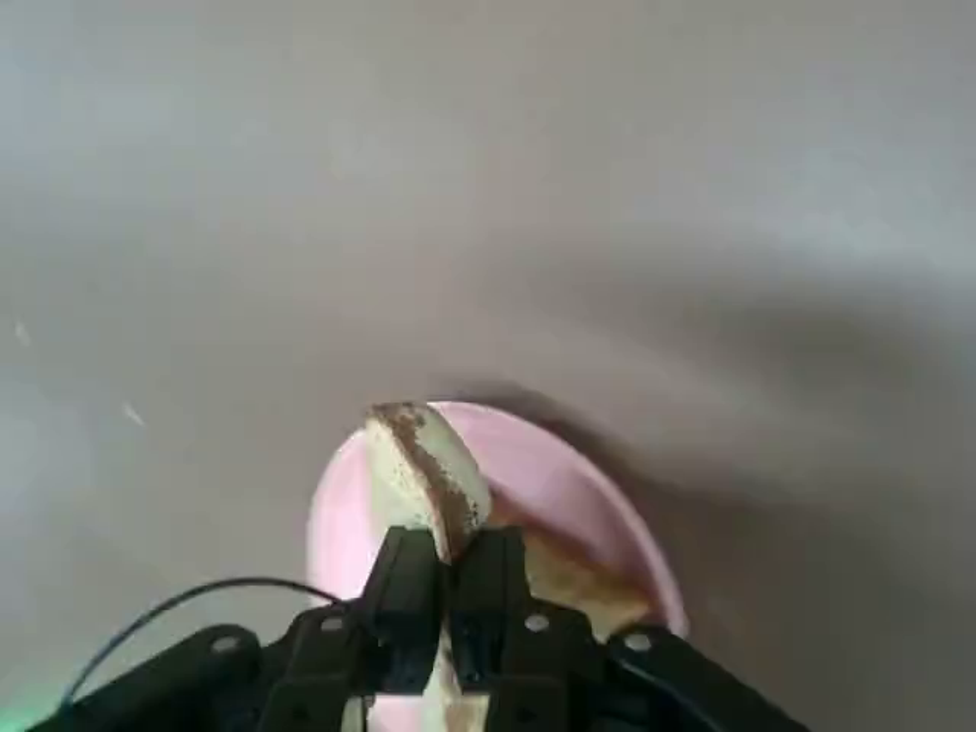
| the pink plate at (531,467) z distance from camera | 26.2 centimetres |
